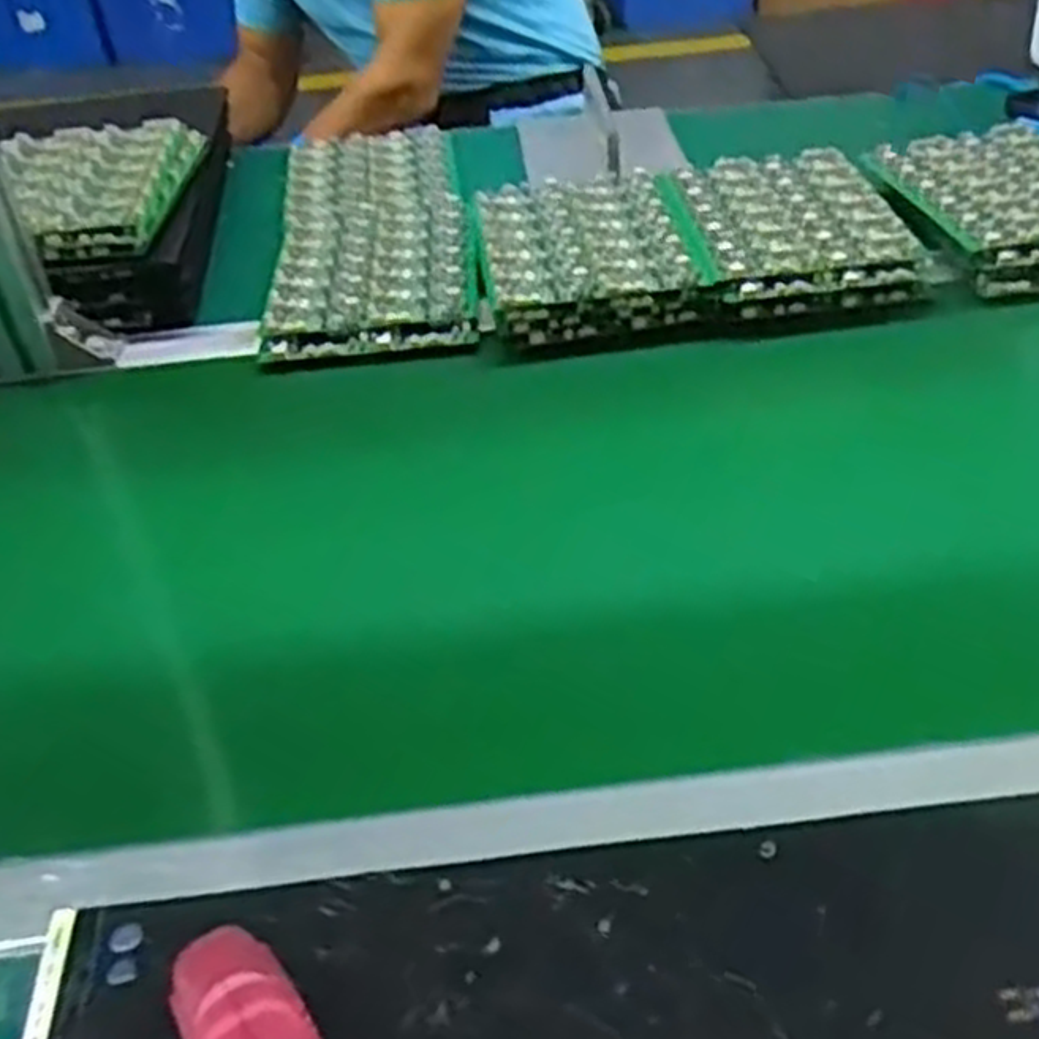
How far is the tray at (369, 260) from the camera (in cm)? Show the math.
Opposite edges: (369, 136), (369, 358)
True span ≈ 17.8 cm
Apparent span = 358 - 136 = 222 px
Focal length ≈ 1170 px
Distance = focal length × true span / apparent span = 1170 × 17.8 / 222 = 93.8 cm
